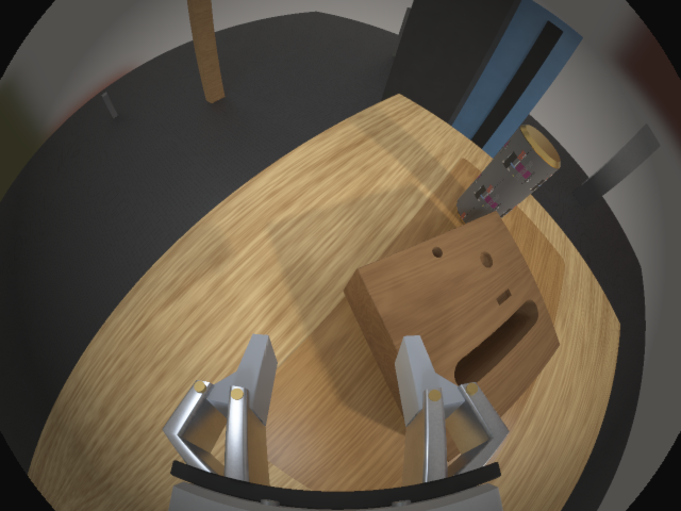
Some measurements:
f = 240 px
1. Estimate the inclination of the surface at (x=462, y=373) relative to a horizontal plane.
About 90 deg.
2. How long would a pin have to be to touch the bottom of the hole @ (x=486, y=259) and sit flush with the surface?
About 0.005 m.
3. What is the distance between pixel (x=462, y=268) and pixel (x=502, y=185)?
About 0.101 m.
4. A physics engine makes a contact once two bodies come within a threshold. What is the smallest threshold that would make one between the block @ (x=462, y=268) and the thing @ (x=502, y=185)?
About 0.012 m.
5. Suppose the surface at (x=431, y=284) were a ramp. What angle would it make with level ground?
About 0 deg.
